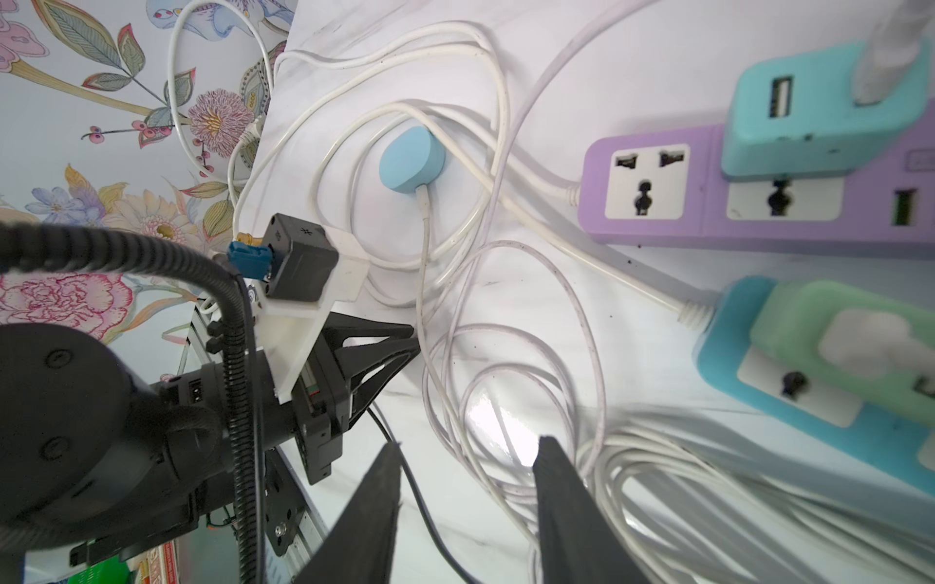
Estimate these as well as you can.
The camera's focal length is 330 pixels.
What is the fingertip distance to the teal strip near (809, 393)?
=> Approx. 5.4 in
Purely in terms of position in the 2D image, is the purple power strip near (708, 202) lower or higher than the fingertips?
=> Higher
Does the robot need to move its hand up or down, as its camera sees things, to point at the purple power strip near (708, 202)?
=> Up
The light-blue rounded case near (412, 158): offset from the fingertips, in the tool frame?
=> 1.5 in to the left / 2.0 in up / 8.7 in forward
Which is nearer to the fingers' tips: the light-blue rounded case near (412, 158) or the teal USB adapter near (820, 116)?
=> The teal USB adapter
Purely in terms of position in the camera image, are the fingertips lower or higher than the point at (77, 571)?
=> Higher
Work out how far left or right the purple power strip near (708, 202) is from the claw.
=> 4.4 in to the right
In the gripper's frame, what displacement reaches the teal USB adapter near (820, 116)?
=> 4.2 in to the right / 3.3 in up / 1.8 in forward
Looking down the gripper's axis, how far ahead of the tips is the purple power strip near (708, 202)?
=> Approx. 3.3 in
